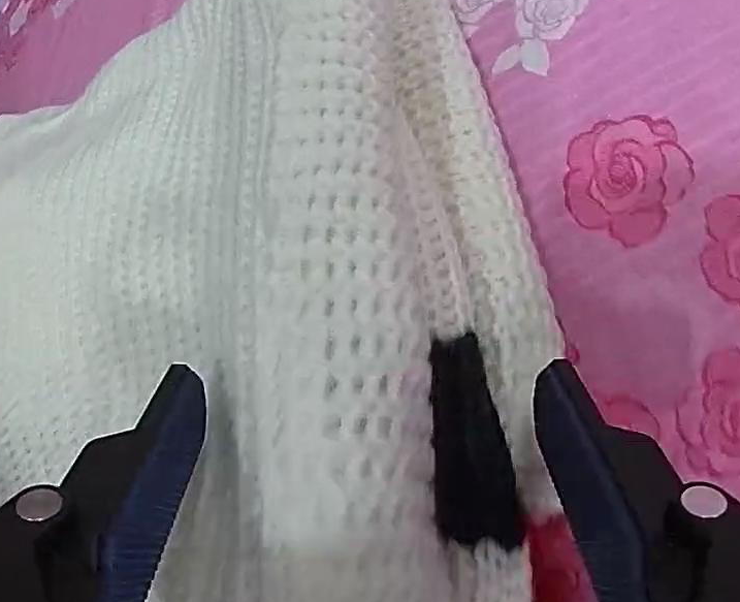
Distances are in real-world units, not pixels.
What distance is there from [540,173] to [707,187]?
48mm

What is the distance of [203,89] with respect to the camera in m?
0.180

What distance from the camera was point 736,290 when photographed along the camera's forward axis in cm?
14.1

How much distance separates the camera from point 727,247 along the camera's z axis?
5.62 inches

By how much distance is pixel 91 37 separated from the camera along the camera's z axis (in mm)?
343

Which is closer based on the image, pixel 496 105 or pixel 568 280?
pixel 568 280

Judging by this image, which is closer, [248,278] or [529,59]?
[248,278]

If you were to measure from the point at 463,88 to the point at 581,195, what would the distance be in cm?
4.6

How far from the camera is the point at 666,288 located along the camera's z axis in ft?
0.493

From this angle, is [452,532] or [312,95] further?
[312,95]

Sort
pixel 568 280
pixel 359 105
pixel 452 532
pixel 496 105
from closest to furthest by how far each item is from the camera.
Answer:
1. pixel 452 532
2. pixel 359 105
3. pixel 568 280
4. pixel 496 105

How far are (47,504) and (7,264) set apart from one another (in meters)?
0.162

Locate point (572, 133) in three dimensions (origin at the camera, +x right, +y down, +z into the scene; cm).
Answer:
(5.8, -4.7, 17.1)

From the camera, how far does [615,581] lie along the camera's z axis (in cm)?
7.7

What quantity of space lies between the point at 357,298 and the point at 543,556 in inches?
3.37

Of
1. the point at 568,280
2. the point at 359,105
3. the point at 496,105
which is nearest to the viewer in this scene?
the point at 359,105

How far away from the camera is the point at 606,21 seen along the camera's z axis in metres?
0.169

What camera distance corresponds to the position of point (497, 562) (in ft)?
0.409

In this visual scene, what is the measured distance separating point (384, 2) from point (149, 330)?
10.9 cm

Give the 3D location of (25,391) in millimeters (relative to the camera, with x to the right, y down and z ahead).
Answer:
(-108, 32, 181)

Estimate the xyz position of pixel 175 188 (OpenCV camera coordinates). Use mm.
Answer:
(-54, -30, 170)

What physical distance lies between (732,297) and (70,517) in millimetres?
148

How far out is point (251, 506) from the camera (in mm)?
122
